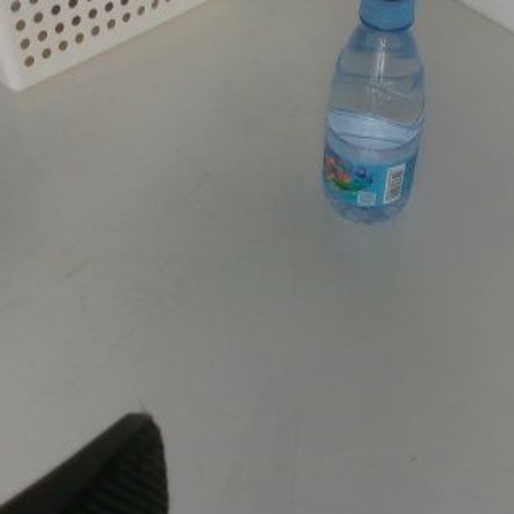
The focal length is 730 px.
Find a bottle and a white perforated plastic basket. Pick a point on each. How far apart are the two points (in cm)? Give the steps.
Bottle: at (376, 103), depth ≈ 44.5 cm
White perforated plastic basket: at (30, 23), depth ≈ 55.3 cm
Difference across the image ≈ 26.9 cm
Depth difference = 55.3 - 44.5 = 10.8 cm
Total distance = √(difference across the image² + depth difference²) = √(26.9² + 10.8²) = 29.0 cm
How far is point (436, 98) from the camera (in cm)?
63.2
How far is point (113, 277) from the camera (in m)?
0.483
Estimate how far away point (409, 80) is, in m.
0.446
